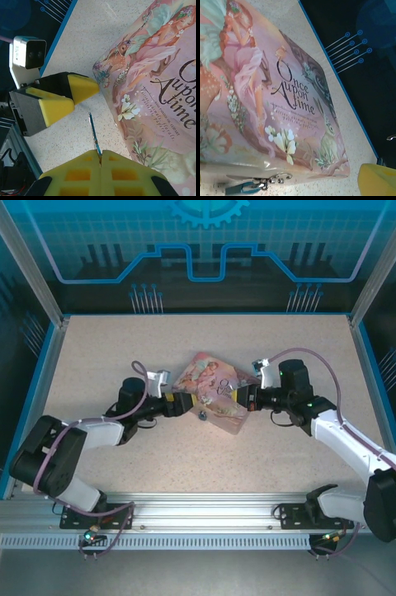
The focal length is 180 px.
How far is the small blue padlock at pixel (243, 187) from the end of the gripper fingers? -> Roughly 7.7 centimeters
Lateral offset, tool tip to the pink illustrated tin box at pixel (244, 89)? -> 2.7 centimeters to the left
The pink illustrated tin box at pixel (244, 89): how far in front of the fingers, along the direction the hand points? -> Roughly 6.2 centimeters
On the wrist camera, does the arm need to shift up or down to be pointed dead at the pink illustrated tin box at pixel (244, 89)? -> Up
